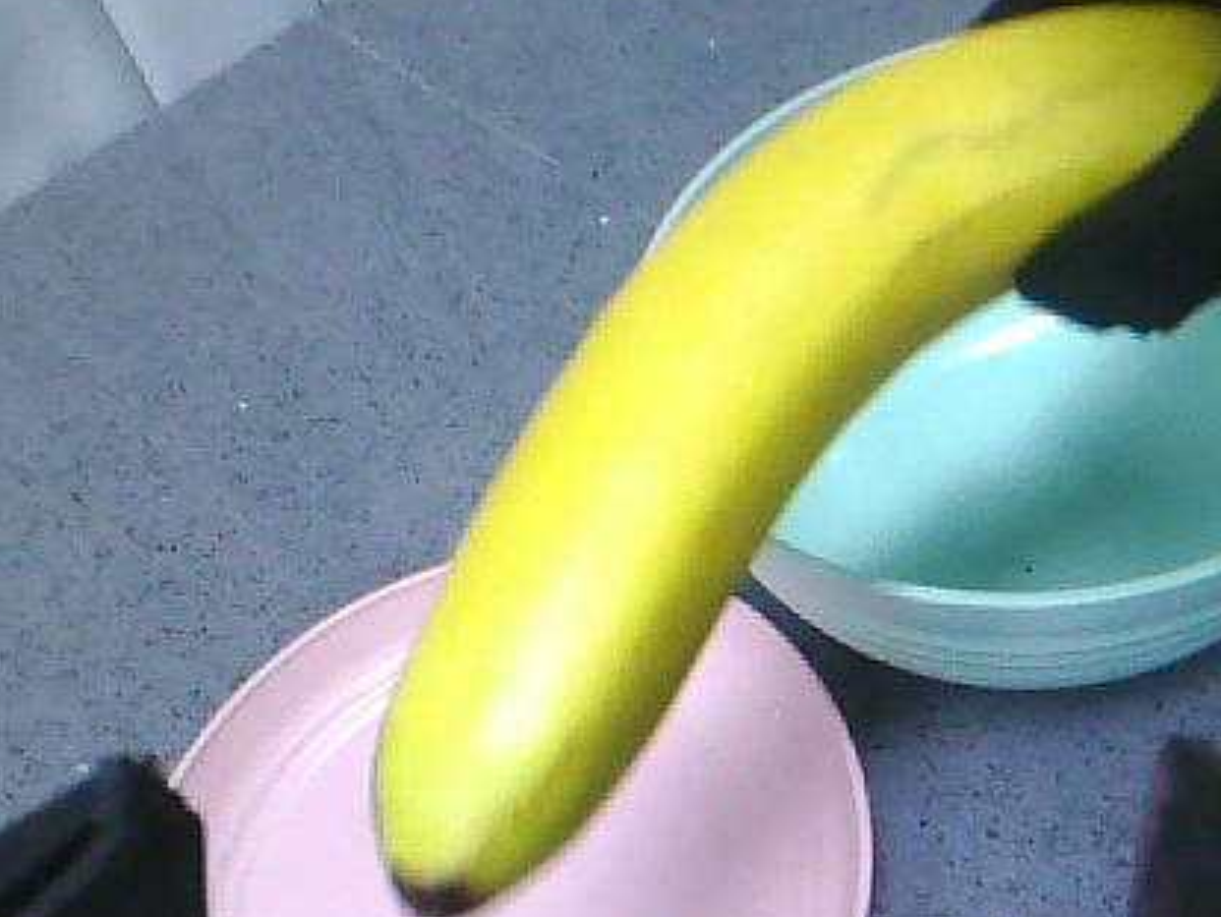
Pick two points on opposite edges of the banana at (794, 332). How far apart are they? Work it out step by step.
Physical size ~ 15.0 cm
Opposite edges: (378, 813), (1073, 11)
Apparent size = sqrt((1073 - 378)**2 + (813 - 11)**2) = 1061 px
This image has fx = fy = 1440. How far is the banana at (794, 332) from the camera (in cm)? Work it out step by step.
Distance = focal length * physical size / apparent size = 1440 * 15.0 / 1061 = 20.4 cm
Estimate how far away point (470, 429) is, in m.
0.50
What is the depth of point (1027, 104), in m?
0.20
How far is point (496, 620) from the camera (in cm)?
18.9
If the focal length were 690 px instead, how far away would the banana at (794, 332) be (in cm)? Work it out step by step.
Distance = focal length * physical size / apparent size = 690 * 15.0 / 1061 = 9.8 cm
